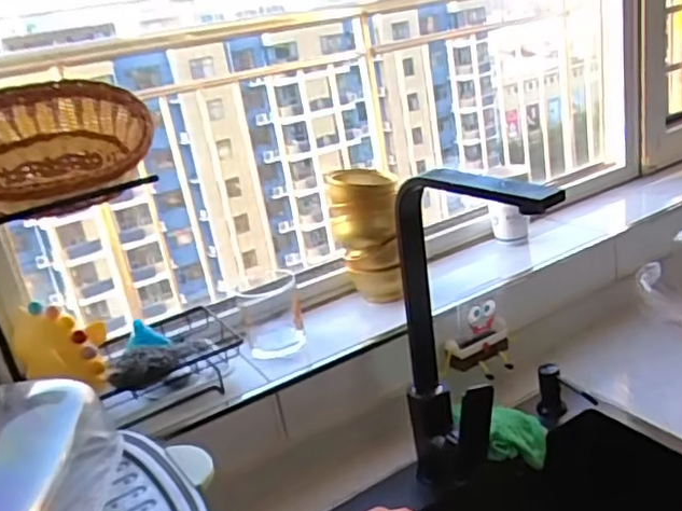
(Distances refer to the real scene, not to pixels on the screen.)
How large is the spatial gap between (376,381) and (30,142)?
17.94 inches

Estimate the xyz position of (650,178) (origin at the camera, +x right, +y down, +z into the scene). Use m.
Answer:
(0.517, -0.129, 1.098)

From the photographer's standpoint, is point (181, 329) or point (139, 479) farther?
point (181, 329)

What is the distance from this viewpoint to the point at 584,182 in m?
1.079

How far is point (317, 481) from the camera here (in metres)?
0.751

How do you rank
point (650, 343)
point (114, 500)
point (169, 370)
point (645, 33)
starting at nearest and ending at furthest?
point (114, 500), point (169, 370), point (650, 343), point (645, 33)

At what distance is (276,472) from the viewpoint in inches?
29.09

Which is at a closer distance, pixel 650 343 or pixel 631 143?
pixel 650 343

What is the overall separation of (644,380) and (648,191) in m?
0.384

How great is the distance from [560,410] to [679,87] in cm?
71.8

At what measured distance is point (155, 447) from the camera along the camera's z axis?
1.871ft

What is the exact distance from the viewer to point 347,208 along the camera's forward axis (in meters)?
0.837

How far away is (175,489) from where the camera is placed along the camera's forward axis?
519 millimetres

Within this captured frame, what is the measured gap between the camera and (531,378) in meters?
0.888

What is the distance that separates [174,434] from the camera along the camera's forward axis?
0.711m

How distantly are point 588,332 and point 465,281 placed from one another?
0.617ft

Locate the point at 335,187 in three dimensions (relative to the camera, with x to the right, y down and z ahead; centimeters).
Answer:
(-0.6, -8.7, 85.2)

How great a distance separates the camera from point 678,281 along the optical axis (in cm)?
97.5

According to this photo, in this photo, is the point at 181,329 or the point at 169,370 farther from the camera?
the point at 181,329

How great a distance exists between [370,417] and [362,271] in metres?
0.188

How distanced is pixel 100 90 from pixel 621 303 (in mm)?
735

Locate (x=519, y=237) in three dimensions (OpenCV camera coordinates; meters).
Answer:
(0.265, -0.026, 0.981)

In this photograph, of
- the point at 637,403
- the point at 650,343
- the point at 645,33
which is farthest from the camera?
the point at 645,33
